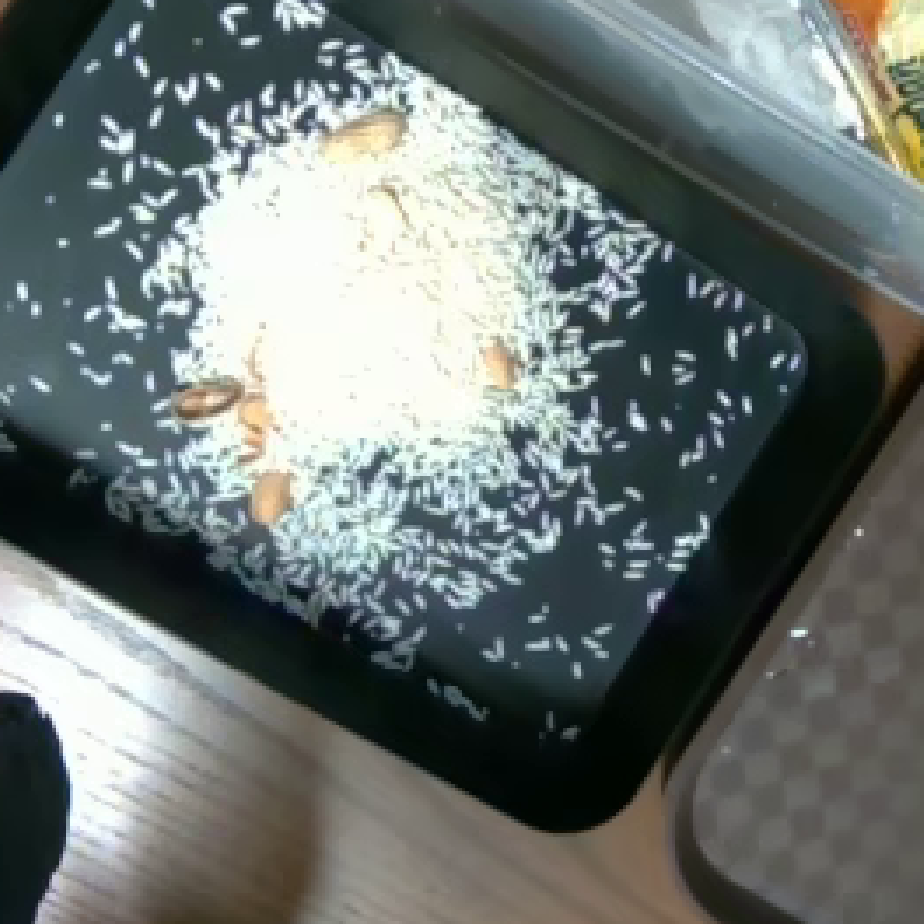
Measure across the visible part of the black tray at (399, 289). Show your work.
Physical size ≈ 21.0 cm
Edge pixels: (175, 633), (547, 64)
Apparent size = √((547 - 175)² + (633 - 64)²) = 680 px
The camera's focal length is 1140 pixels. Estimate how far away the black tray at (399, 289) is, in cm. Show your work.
Distance = focal length × physical size / apparent size = 1140 × 21.0 / 680 = 35.2 cm
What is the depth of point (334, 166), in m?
0.35
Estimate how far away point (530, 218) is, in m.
0.36
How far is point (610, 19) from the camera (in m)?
0.28
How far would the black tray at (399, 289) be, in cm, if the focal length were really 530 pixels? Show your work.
Distance = focal length × physical size / apparent size = 530 × 21.0 / 680 = 16.4 cm
